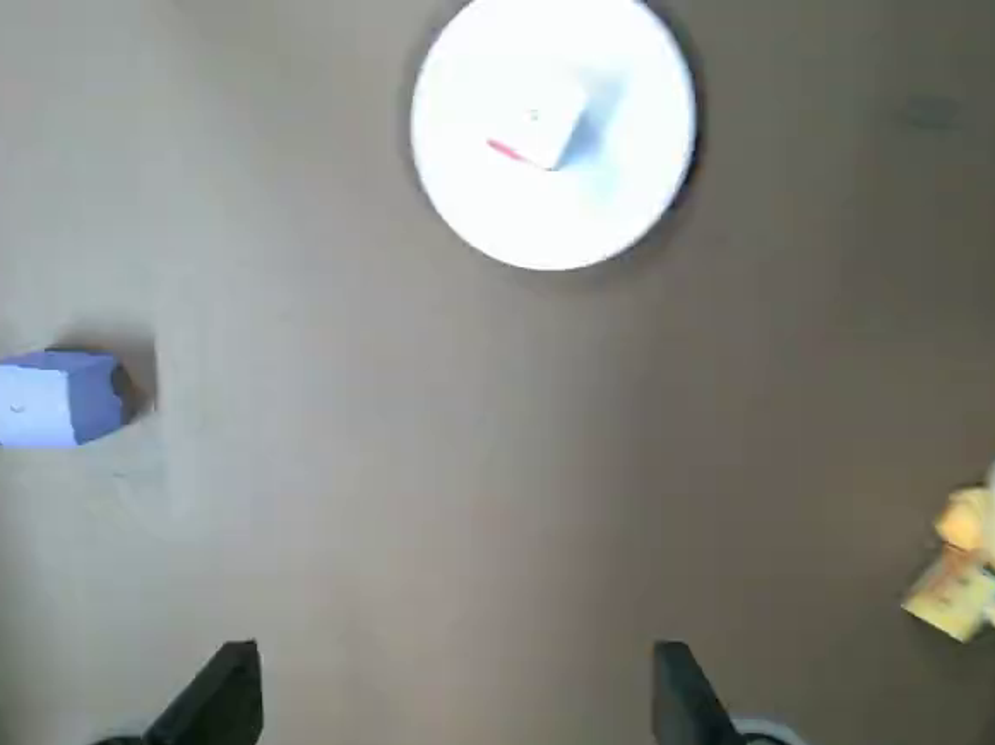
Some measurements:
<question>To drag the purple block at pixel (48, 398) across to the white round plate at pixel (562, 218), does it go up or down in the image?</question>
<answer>up</answer>
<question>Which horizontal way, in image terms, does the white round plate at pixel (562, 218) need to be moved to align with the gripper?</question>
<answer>left</answer>
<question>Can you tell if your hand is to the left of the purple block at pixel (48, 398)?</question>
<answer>no</answer>
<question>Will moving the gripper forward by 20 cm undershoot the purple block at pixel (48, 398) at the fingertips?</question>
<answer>yes</answer>
